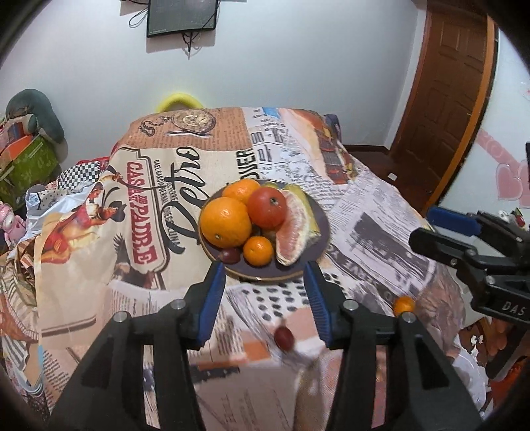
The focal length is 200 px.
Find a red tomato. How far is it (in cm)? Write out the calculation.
Location: (267, 207)
Edge pixels: (248, 197), (286, 218)
Size in the image = √((286 − 248)² + (218 − 197)²) = 43 px
Real size ≈ 5.0 cm
Depth = focal length × real size ÷ size in the image = 200 × 5.0 ÷ 43 = 23.3 cm
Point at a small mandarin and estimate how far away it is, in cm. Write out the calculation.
Location: (258, 251)
Edge pixels: (242, 251), (274, 251)
Size in the image = 274 − 242 = 32 px
Real size ≈ 3.8 cm
Depth = focal length × real size ÷ size in the image = 200 × 3.8 ÷ 32 = 23.8 cm
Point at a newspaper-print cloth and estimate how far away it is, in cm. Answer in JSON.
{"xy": [166, 206], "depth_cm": 31.2}
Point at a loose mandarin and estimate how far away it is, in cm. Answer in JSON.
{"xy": [404, 305], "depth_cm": 21.4}
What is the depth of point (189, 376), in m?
0.045
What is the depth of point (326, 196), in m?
0.381
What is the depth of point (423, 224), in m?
0.376
